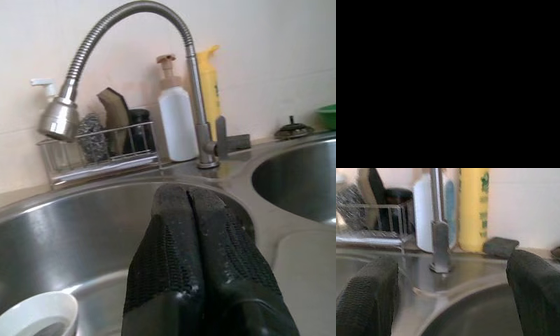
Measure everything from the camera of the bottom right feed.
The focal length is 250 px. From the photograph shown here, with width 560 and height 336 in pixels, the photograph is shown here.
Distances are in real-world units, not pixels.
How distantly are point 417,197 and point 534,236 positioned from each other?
0.695ft

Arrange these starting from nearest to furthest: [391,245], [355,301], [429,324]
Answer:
1. [355,301]
2. [429,324]
3. [391,245]

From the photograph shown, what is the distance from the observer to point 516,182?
42.6cm

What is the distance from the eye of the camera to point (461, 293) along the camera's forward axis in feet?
1.080

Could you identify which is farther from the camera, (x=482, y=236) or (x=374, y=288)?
(x=482, y=236)

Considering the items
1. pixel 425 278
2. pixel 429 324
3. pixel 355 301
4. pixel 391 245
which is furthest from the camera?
pixel 391 245

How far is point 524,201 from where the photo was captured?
17.05 inches

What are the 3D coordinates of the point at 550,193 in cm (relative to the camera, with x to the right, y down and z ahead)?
(16.6, -9.6, 42.1)

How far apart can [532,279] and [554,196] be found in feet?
1.261

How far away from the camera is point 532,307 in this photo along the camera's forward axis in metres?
0.080

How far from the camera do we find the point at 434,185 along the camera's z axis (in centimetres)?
34.7

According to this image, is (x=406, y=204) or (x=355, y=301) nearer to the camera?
(x=355, y=301)

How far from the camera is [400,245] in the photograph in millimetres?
444

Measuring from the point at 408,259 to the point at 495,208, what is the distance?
0.572 feet

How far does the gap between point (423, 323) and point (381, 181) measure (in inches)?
10.92

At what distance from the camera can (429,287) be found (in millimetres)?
345

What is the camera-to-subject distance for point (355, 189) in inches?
17.39

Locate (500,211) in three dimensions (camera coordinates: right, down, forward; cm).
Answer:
(9.0, -7.0, 44.7)

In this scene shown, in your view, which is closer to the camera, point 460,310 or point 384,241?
point 460,310

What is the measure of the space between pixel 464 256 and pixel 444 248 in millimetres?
96

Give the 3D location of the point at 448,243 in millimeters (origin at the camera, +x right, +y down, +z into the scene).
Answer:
(-1, -11, 336)

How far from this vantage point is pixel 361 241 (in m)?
0.452

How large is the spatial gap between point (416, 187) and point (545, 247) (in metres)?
0.243
